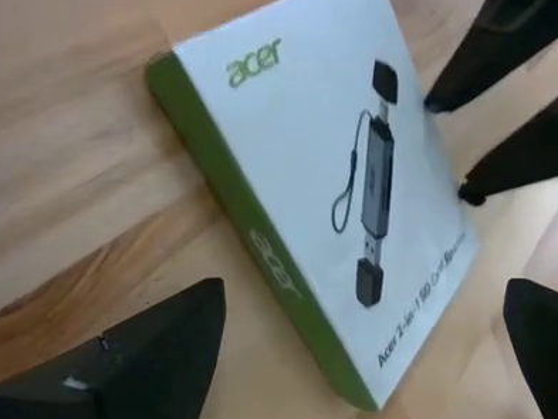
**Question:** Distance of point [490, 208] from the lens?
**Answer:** About 223 mm.

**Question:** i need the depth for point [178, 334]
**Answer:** About 81 mm.

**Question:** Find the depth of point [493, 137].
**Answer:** About 229 mm.

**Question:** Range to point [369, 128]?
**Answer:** About 142 mm.

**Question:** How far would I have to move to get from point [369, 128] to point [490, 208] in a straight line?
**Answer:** About 115 mm.

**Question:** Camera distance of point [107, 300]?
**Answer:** About 108 mm.

